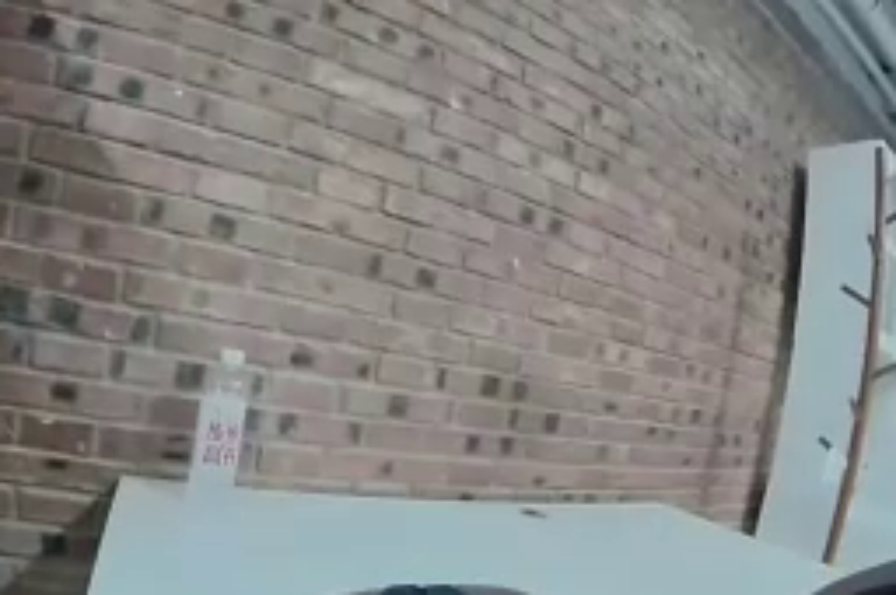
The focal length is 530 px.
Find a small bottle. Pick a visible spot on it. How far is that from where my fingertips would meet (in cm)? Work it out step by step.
Where the fingertips would meet: pixel (443, 579), depth ≈ 11.0 cm
Small bottle: pixel (222, 414), depth ≈ 68.6 cm
Ahead = object depth - fingertip depth = 68.6 - 11.0 = 57.6 cm
Right of the fingertips ≈ -25.7 cm
Down from the fingertips ≈ 5.1 cm
Distance = sqrt(ahead^2 + right^2 + down^2) = sqrt(57.6^2 + (-25.7)^2 + 5.1^2) = 63.3 cm
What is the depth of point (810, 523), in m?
1.28
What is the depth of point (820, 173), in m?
1.44
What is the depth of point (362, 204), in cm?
86.9
